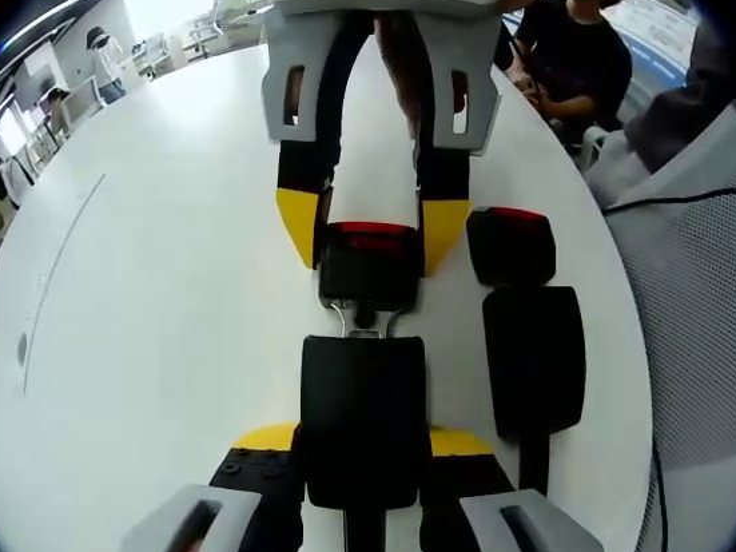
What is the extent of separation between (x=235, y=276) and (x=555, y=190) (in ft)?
0.86

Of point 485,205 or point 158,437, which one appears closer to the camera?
point 158,437

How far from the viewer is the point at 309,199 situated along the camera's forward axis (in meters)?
0.13

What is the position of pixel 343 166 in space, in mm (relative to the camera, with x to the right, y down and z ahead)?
(-18, -83, 203)

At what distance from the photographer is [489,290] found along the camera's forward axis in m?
0.16

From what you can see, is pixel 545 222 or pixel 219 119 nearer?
pixel 545 222

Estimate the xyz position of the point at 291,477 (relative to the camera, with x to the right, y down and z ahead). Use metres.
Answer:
(-0.021, 0.057, 0.063)

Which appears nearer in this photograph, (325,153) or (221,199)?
(325,153)

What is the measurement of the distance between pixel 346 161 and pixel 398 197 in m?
0.05

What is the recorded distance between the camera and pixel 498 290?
0.13m

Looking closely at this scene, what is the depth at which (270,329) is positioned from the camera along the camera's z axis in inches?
5.59

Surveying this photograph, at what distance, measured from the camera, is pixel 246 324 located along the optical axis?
0.14 m

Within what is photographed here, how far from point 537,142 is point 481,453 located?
0.993 feet

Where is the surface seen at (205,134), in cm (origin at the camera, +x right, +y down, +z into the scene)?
(-16.9, -15.2, 23.6)

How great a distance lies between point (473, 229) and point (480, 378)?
0.08 meters

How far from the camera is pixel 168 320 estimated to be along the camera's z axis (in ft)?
0.46

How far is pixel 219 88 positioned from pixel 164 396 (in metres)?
0.40

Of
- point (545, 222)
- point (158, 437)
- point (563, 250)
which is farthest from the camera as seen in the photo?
point (563, 250)

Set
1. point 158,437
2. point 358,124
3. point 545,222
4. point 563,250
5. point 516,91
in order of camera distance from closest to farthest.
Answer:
point 158,437 < point 545,222 < point 563,250 < point 358,124 < point 516,91

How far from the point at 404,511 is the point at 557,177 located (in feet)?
0.95

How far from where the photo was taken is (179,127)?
251 mm

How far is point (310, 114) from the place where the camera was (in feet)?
0.36

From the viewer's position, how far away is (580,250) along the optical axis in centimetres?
17.5
